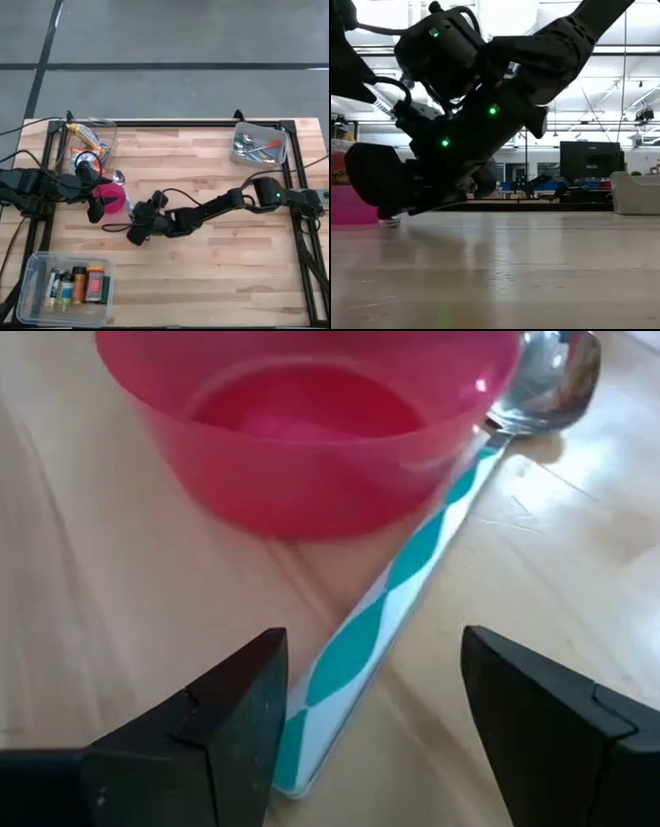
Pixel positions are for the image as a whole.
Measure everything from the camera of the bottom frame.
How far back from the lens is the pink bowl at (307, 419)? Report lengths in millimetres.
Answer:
170 mm
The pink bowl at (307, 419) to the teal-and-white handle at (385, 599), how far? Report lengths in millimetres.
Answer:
81 mm
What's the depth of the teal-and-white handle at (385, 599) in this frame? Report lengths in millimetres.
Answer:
125 mm
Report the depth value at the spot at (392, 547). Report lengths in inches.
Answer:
5.5 in
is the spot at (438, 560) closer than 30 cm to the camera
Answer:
Yes
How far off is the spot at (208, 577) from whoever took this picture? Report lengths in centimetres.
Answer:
12.9 cm
